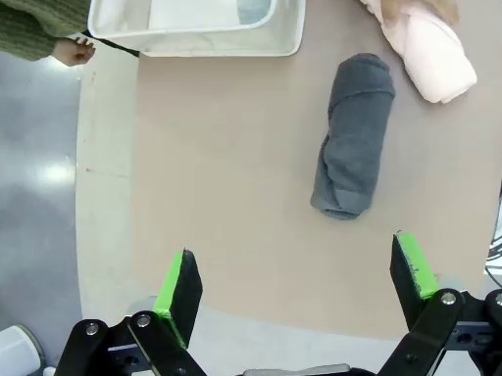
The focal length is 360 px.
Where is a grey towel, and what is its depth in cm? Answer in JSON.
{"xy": [363, 92], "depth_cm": 41.1}
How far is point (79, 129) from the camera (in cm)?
175.9
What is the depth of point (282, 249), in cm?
52.6
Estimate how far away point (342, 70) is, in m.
0.427
